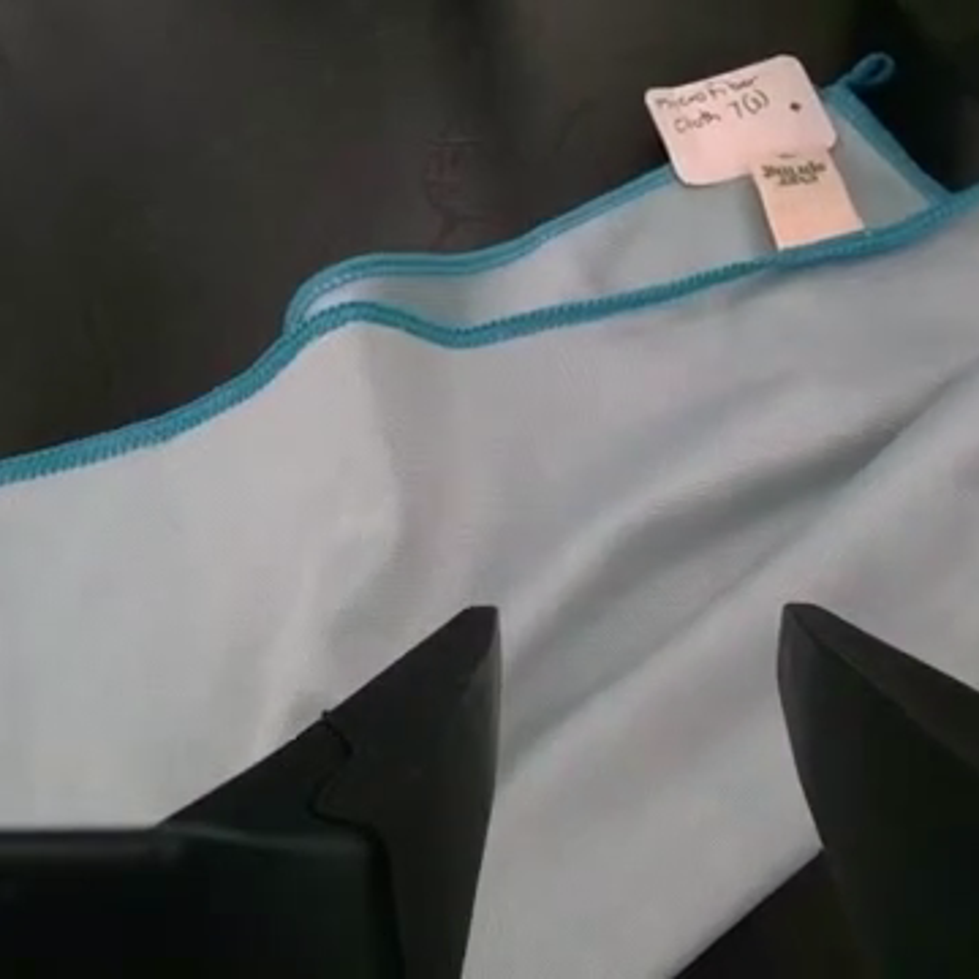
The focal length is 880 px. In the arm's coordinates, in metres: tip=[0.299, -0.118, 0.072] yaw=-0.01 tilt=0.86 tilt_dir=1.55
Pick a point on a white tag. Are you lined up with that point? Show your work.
White tag: at (732, 129)
Where the gripper would land if it went straight down: (614, 784)
Gap right in the picture: about 0.040 m
Gap up in the picture: about 0.184 m
Picture right, in the arm's axes = (cos(yaw), sin(yaw)) = (cos(-0.01), sin(-0.01)) = (1.000, -0.010)
Picture up, in the arm's axes = (-sin(yaw), cos(yaw)) = (0.010, 1.000)
Move = gap right * picture right + gap up * picture up = 0.040 * (1.000, -0.010) + 0.184 * (0.010, 1.000) = (0.042, 0.184) m
Target = tip + move = (0.299, -0.118) + (0.042, 0.184) = (0.341, 0.066) m
Length of the move = sqrt(0.042^2 + 0.184^2) = 0.189 m
Lined up (within 0.02 m)? 0.189 >= 0.02, so no
